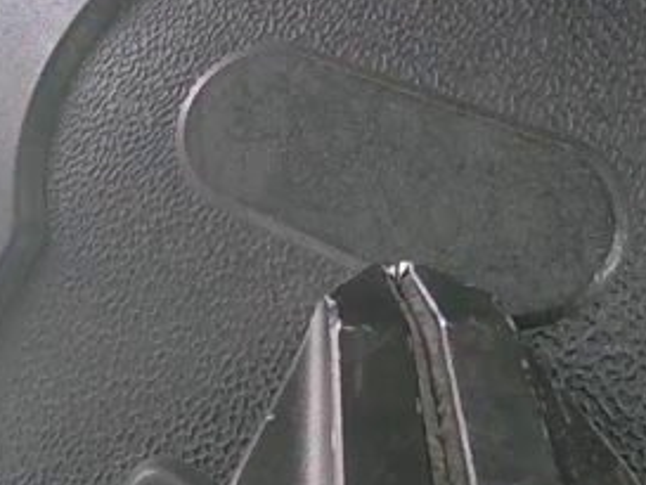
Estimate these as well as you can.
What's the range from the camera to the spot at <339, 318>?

roughly 3.2 inches

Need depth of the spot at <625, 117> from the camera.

roughly 4.4 inches

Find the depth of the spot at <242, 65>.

roughly 5.2 inches

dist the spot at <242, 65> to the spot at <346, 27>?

roughly 0.6 inches

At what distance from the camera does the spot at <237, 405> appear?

roughly 4.6 inches

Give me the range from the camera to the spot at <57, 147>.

roughly 5.5 inches

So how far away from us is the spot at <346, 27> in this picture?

roughly 5.1 inches

